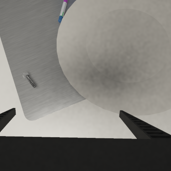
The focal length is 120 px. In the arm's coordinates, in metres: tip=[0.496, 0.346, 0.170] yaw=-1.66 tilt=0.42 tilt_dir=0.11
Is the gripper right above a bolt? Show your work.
Bolt: at (29, 79)
Where the gripper would land: (71, 110)
Gap right in the image ≈ -0.076 m
Gap up in the image ≈ 0.051 m
Image right, in the arm's axes = (cos(yaw), sin(yaw)) = (cos(-1.66), sin(-1.66)) = (-0.089, -0.996)
Image up, in the arm's axes = (-sin(yaw), cos(yaw)) = (0.996, -0.089)
Move = gap right × image right + gap up × image up = -0.076 × (-0.089, -0.996) + 0.051 × (0.996, -0.089) = (0.058, 0.071) m
Goal = tip + move = (0.496, 0.346) + (0.058, 0.071) = (0.554, 0.417) m
Length of the move = √(0.058² + 0.071²) = 0.092 m
Lined up (within 0.02 m)? 0.092 ≥ 0.02, so no
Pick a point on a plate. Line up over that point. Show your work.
Plate: at (124, 53)
Where the gripper would land: (71, 110)
Gap right in the image ≈ 0.091 m
Gap up in the image ≈ 0.098 m
Image right, in the arm's axes = (cos(yaw), sin(yaw)) = (cos(-1.66), sin(-1.66)) = (-0.089, -0.996)
Image up, in the arm's axes = (-sin(yaw), cos(yaw)) = (0.996, -0.089)
Move = gap right × image right + gap up × image up = 0.091 × (-0.089, -0.996) + 0.098 × (0.996, -0.089) = (0.090, -0.099) m
Goal = tip + move = (0.496, 0.346) + (0.090, -0.099) = (0.586, 0.247) m
Length of the move = √(0.090² + (-0.099)²) = 0.134 m
Lined up before moving (within 0.02 m)? 0.134 ≥ 0.02, so no
